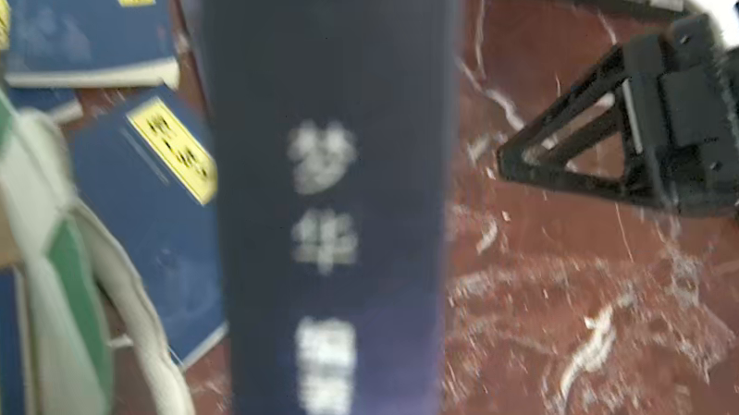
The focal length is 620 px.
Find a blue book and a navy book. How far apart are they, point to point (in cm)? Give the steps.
Blue book: at (90, 9), depth ≈ 53.6 cm
Navy book: at (145, 171), depth ≈ 47.0 cm
Gap across the image ≈ 14.3 cm
Depth gap = 53.6 − 47.0 = 6.6 cm
Distance = √(gap across the image² + depth gap²) = √(14.3² + 6.6²) = 15.7 cm
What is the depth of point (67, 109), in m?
0.488
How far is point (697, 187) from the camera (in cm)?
23.8
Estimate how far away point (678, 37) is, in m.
0.240
